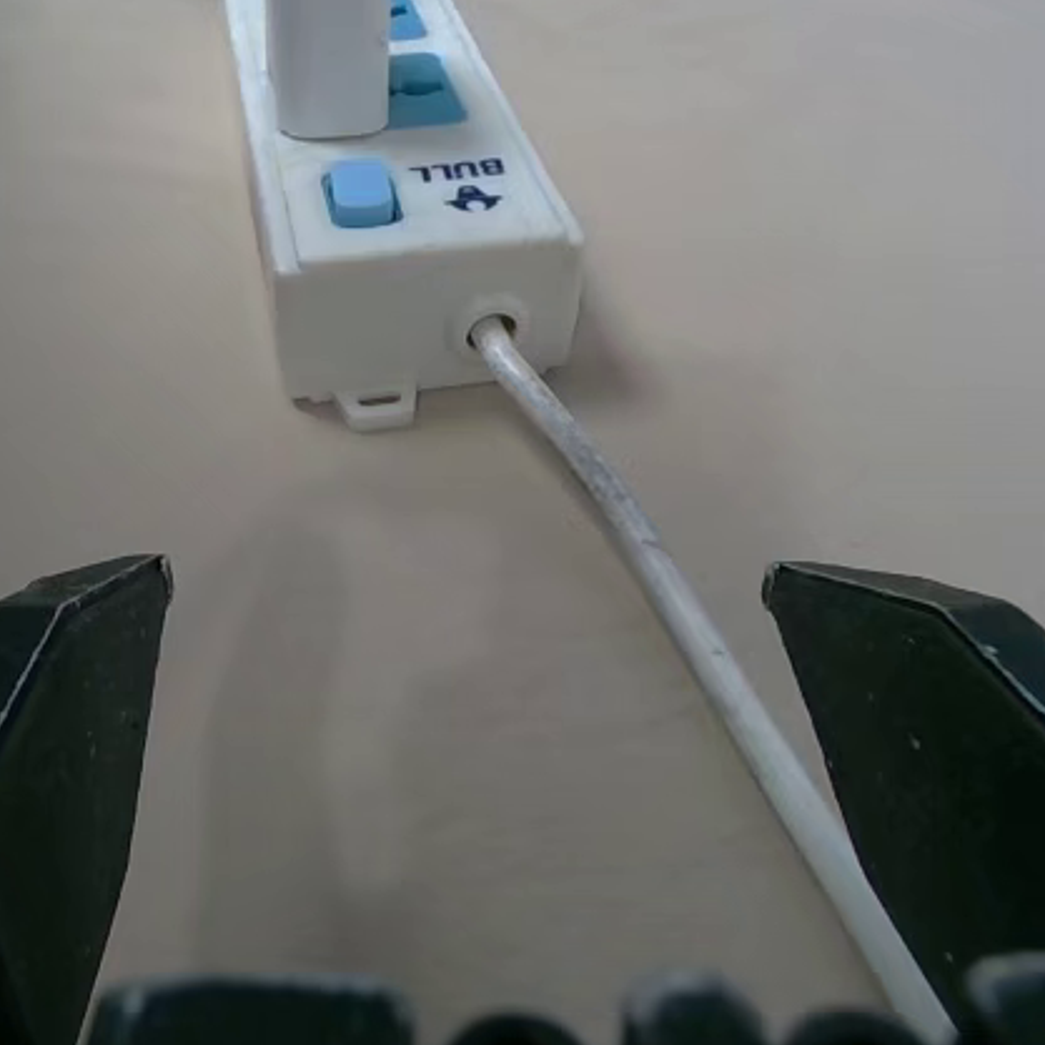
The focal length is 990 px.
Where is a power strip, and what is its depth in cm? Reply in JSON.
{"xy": [404, 234], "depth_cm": 18.2}
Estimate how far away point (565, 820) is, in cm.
14.8
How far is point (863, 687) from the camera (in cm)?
8.6
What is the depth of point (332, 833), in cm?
14.6
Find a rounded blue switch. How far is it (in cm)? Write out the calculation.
Pixel: (359, 189)
Opposite edges: (329, 200), (393, 186)
Span in the image = √((393 - 329)² + (200 - 186)²) = 66 px
Actual span ≈ 1.3 cm
Distance = focal length · actual span / span in the image = 990 · 1.3 / 66 = 19.5 cm
